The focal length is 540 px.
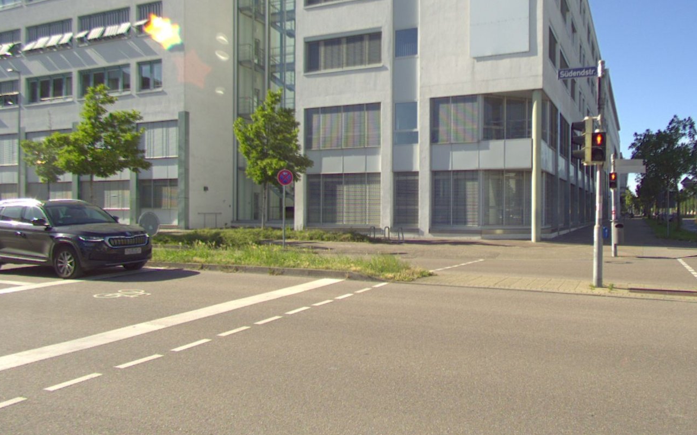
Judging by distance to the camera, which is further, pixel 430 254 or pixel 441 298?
pixel 430 254

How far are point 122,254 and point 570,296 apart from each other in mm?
9363

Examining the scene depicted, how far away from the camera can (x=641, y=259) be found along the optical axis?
56.7ft

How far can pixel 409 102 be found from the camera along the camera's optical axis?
26.8 metres

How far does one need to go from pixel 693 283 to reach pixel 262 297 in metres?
8.64

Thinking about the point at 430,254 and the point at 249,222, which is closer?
the point at 430,254

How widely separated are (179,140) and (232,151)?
426 centimetres

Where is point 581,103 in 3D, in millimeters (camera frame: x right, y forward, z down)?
(17960, 40038, -8496)

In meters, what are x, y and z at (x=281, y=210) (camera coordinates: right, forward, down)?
(-4.46, 37.81, -0.45)

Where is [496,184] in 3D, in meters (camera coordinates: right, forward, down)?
(7.13, 25.41, -1.52)

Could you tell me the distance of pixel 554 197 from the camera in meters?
28.3

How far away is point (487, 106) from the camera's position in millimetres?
28771

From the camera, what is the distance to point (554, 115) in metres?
27.7

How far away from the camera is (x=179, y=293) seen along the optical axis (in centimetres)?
1027

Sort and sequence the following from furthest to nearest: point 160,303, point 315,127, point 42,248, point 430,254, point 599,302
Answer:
point 315,127 → point 430,254 → point 42,248 → point 160,303 → point 599,302

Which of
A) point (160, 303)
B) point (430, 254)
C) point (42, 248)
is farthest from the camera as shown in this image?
point (430, 254)

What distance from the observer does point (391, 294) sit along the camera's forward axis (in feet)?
31.5

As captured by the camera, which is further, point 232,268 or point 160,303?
point 232,268

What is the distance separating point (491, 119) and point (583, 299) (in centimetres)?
2299

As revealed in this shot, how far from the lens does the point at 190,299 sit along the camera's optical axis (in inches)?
373

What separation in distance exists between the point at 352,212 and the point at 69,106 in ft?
74.2

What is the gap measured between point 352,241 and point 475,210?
20.2ft

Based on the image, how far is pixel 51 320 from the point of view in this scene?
803 centimetres
